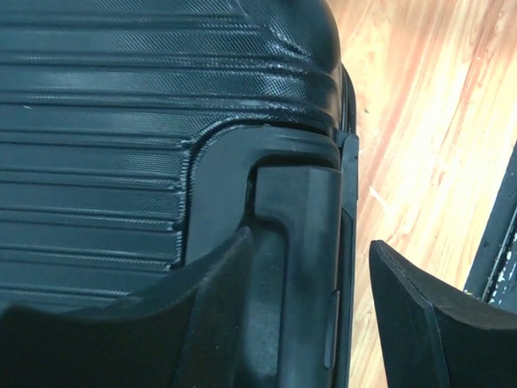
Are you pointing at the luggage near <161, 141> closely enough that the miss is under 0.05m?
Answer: no
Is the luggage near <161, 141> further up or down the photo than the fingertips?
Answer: up
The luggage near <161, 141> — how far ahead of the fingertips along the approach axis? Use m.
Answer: approx. 0.047m
